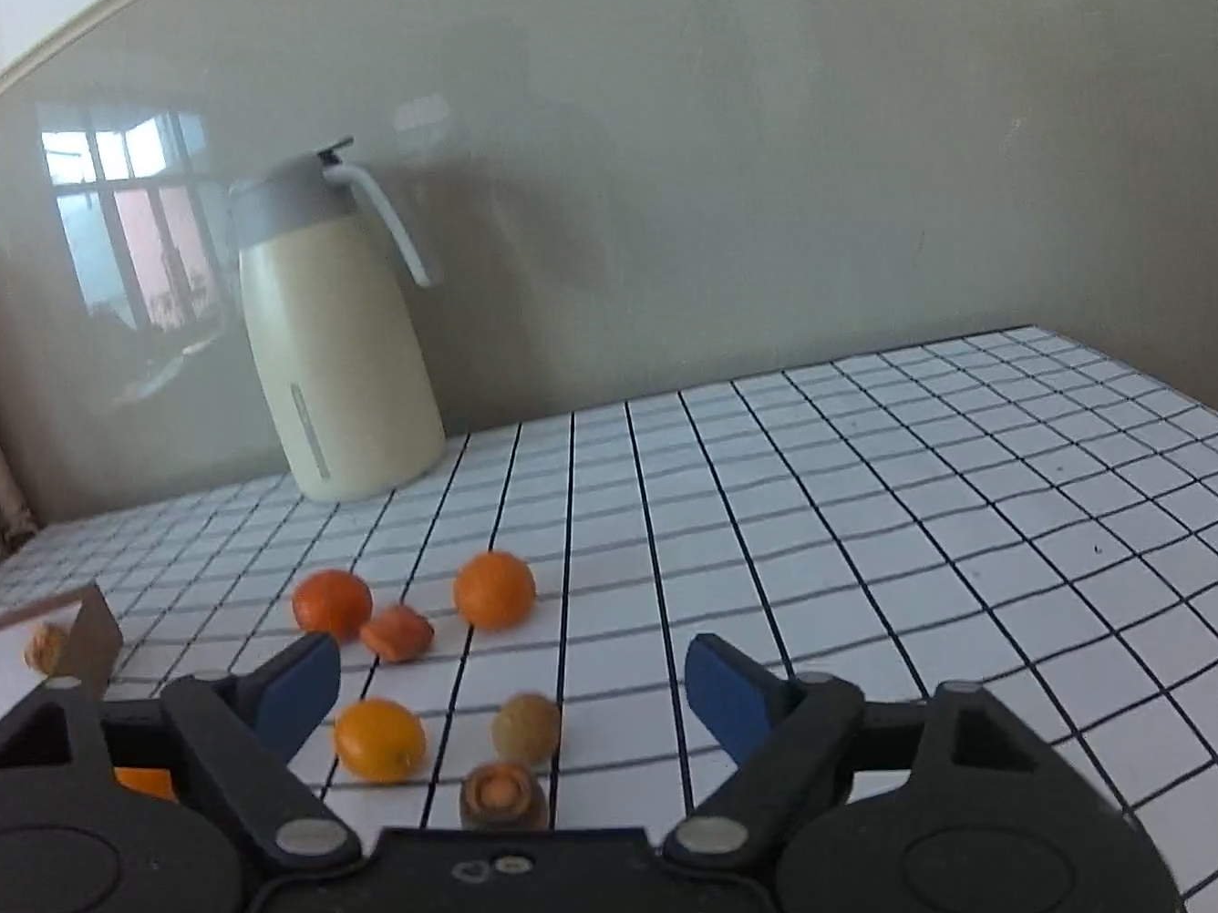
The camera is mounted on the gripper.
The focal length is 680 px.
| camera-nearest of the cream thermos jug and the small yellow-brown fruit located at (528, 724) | The small yellow-brown fruit |
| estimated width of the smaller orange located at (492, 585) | 0.039 m |
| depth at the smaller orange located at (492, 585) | 0.315 m |
